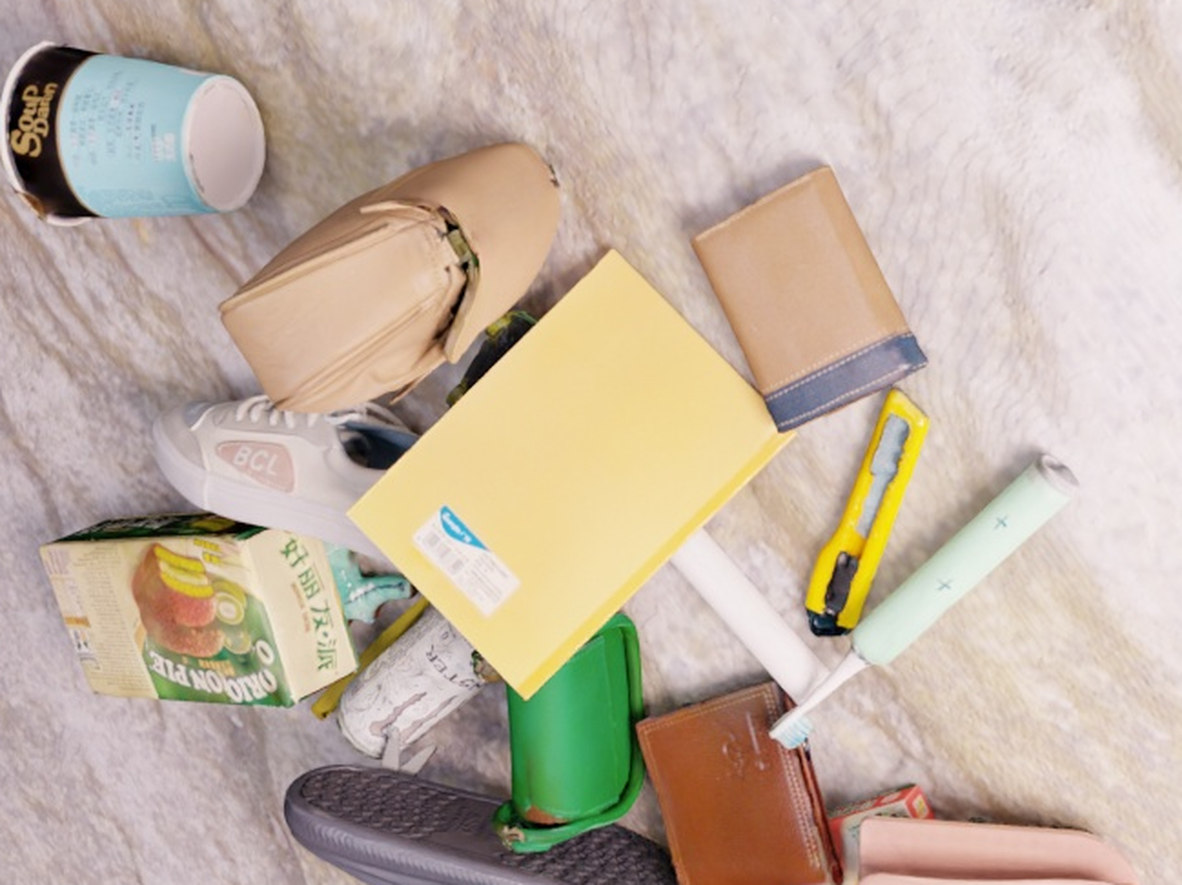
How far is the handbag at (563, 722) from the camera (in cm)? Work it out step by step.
Edge pixels: (613, 616), (613, 823)
True size ≈ 12.0 cm
Apparent size = 823 - 616 = 207 px
Focal length ≈ 1670 px
Depth = focal length · true size / apparent size = 1670 · 12.0 / 207 = 96.8 cm
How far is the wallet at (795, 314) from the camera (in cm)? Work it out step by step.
Edge pixels: (756, 200), (857, 400)
True size ≈ 11.5 cm
Apparent size = √((857 - 756)² + (400 - 200)²) = 224 px
Depth = focal length · true size / apparent size = 1670 · 11.5 / 224 = 85.7 cm
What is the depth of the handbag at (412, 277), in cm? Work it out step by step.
Edge pixels: (252, 372), (558, 182)
True size ≈ 18.7 cm
Apparent size = √((558 - 252)² + (372 - 182)²) = 360 px
Depth = focal length · true size / apparent size = 1670 · 18.7 / 360 = 86.7 cm
